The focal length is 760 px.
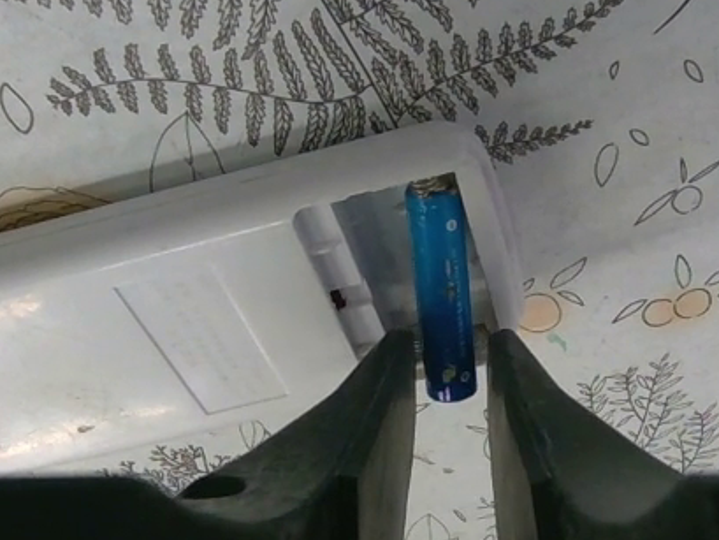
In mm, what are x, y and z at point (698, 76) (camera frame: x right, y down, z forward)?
(61, -35, 130)

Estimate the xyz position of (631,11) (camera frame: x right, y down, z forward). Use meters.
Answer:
(0.046, -0.044, 0.122)

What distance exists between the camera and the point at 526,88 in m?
0.132

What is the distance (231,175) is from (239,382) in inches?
1.69

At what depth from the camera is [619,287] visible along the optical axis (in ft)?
0.539

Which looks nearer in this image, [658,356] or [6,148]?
[6,148]

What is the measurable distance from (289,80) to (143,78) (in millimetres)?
24

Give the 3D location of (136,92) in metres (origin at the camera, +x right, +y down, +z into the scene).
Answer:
(-0.037, -0.030, 0.133)

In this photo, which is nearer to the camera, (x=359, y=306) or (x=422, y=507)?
(x=359, y=306)

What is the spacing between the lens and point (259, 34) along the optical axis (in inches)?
4.95

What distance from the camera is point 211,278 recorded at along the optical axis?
137 mm

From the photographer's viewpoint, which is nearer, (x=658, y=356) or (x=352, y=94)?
(x=352, y=94)

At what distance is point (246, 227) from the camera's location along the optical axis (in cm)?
13.1

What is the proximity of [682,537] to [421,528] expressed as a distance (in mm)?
208

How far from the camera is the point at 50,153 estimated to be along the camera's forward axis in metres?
0.141

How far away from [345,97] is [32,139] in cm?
5.5

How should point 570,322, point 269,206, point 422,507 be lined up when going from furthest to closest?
point 422,507, point 570,322, point 269,206

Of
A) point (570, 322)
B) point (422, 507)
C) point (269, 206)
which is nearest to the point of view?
point (269, 206)

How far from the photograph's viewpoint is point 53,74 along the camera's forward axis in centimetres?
13.1

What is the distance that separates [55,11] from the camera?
0.405 feet

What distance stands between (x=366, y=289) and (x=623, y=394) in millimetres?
85

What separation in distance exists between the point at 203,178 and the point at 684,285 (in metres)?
0.106

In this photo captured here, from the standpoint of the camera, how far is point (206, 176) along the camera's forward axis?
0.145 m
